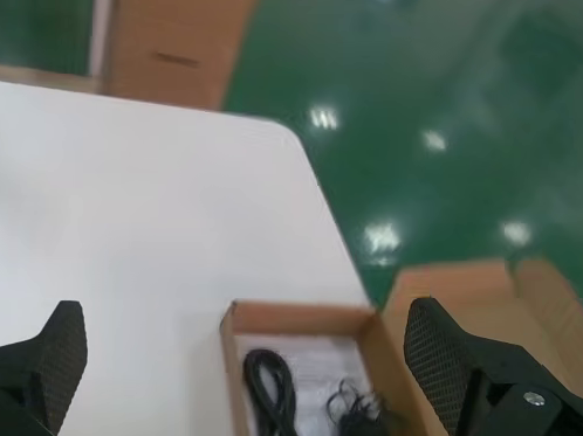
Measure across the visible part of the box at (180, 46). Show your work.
True size ≈ 27.4 cm
Opposite edges: (111, 37), (236, 55)
Size in pixels = sqrt((236 - 111)^2 + (55 - 37)^2) = 126 px
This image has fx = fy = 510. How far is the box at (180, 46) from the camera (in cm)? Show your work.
Distance from the camera = focal length * true size / size in pixels = 510 * 27.4 / 126 = 110.9 cm
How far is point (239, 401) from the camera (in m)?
0.459
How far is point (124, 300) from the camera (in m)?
0.511
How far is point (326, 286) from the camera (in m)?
0.573
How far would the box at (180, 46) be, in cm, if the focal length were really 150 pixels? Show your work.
Distance from the camera = focal length * true size / size in pixels = 150 * 27.4 / 126 = 32.6 cm
